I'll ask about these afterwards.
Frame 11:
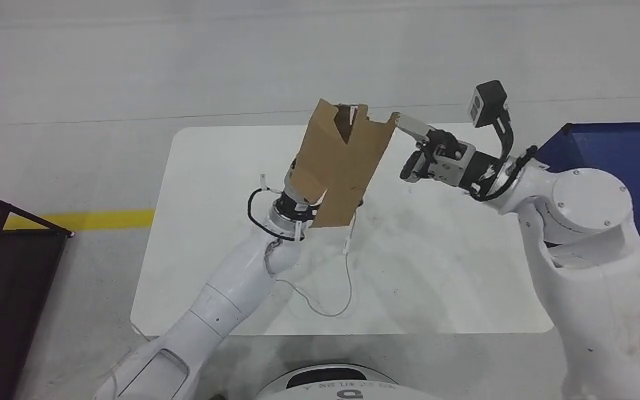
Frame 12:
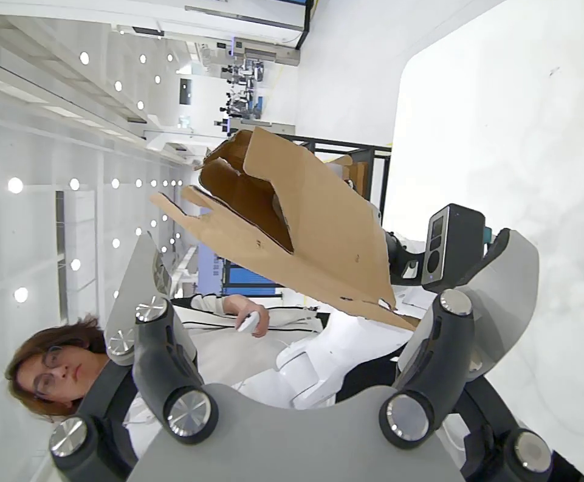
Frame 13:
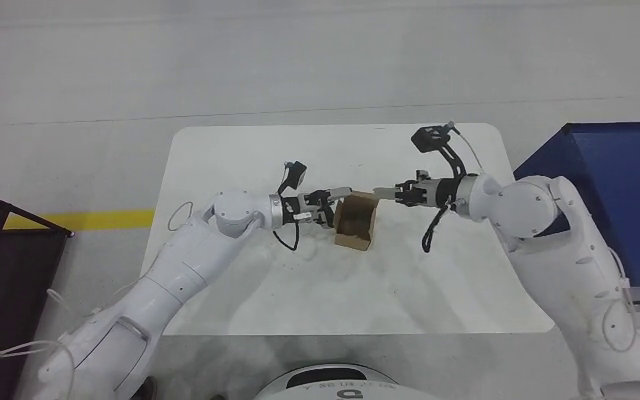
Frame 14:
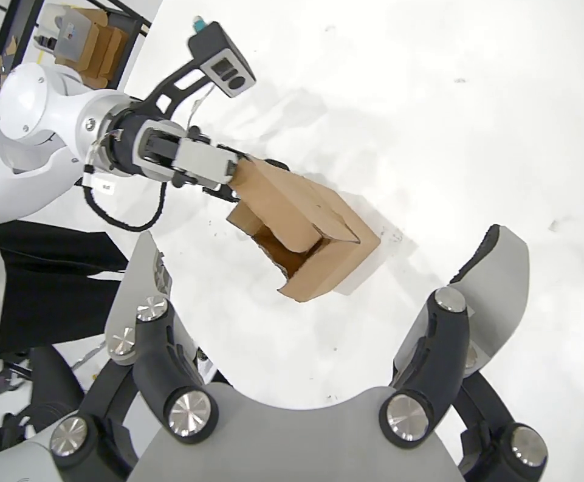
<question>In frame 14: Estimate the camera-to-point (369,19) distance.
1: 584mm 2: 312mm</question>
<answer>2</answer>
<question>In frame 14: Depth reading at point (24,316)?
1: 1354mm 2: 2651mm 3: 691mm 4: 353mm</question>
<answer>3</answer>
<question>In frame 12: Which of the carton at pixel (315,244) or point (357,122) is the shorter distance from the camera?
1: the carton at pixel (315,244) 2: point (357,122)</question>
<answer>1</answer>
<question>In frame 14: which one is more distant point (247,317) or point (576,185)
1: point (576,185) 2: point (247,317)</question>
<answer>2</answer>
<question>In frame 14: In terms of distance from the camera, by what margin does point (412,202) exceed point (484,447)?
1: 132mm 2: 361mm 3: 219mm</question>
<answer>3</answer>
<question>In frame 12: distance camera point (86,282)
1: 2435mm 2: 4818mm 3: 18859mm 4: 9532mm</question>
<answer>2</answer>
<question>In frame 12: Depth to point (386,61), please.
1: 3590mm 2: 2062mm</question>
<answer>2</answer>
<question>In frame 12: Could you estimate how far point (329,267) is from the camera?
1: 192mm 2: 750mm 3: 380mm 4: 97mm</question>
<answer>1</answer>
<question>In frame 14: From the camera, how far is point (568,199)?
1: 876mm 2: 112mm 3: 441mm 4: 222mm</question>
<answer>4</answer>
